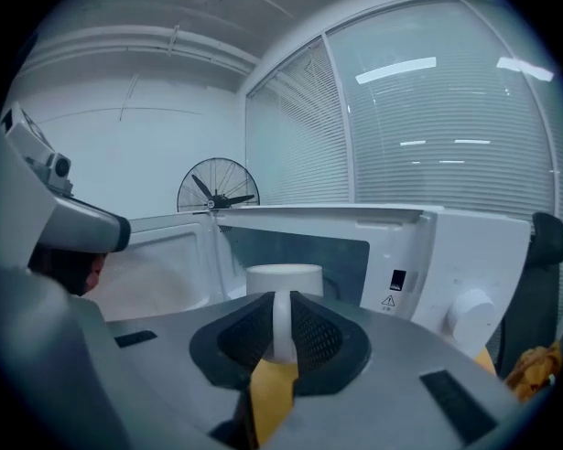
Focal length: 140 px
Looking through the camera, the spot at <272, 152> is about 1.075 m away.
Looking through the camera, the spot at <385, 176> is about 0.531 m away.
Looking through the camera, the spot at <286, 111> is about 0.907 m away.
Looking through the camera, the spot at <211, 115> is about 1.270 m away.
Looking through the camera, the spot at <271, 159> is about 1.091 m away.
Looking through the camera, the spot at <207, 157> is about 1.315 m away.
